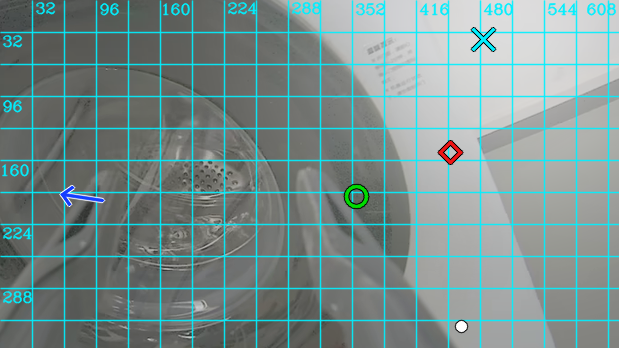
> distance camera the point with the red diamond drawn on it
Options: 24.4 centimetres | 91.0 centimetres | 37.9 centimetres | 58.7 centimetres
37.9 centimetres
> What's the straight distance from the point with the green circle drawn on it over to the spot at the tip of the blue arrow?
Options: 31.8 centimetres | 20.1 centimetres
31.8 centimetres
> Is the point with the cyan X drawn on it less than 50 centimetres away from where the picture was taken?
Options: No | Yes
No
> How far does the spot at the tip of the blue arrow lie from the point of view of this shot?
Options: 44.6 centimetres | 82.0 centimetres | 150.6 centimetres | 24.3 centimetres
44.6 centimetres
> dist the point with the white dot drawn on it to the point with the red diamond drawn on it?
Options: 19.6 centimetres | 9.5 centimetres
19.6 centimetres
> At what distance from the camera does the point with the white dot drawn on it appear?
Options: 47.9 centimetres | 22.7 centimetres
47.9 centimetres
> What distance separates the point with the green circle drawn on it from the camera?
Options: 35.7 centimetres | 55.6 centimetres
35.7 centimetres
